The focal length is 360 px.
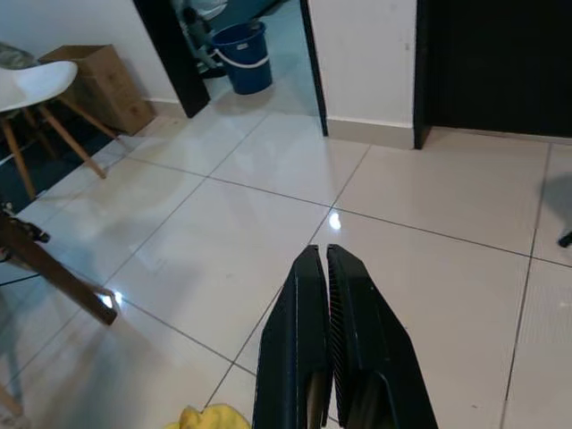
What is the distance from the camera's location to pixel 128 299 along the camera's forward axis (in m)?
1.00

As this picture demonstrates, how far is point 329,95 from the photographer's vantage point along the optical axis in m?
1.17

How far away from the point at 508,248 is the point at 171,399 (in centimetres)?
83.8

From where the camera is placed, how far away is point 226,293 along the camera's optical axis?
940 millimetres

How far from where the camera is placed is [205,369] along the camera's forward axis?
0.82m

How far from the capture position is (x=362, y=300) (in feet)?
0.26

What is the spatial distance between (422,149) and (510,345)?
1.986ft

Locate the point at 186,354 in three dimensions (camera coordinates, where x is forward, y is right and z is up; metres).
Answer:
(0.855, -0.241, -0.348)

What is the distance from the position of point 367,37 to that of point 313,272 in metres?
1.05

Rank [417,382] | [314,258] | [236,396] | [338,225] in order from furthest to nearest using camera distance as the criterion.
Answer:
[338,225] → [236,396] → [314,258] → [417,382]

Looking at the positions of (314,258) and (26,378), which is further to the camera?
(26,378)

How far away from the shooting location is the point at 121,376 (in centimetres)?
85.4

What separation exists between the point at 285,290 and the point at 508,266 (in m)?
0.88

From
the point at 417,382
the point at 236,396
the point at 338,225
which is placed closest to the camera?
the point at 417,382

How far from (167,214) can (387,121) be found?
30.38 inches

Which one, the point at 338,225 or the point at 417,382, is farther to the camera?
the point at 338,225

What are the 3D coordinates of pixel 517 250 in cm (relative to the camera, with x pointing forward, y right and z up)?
(82.3, 52.7, -9.7)

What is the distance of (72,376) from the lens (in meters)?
0.88

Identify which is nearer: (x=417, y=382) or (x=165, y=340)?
(x=417, y=382)

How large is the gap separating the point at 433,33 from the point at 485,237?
53.6 centimetres

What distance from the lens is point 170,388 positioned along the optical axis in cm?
81.0

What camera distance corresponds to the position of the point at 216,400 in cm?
77.3

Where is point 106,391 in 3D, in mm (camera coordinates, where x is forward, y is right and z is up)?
(838, -424, -428)
